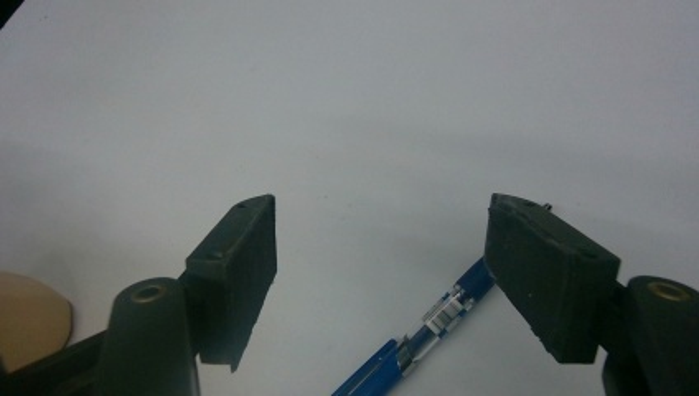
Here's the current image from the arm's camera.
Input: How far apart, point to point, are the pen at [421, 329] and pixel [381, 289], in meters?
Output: ~0.027 m
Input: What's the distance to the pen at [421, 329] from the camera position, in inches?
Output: ~5.9 in
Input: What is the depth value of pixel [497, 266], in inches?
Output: ~3.8 in
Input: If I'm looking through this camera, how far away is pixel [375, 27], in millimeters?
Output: ~237 mm
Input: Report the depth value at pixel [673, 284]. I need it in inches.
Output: ~2.6 in
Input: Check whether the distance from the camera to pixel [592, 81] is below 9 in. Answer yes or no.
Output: yes
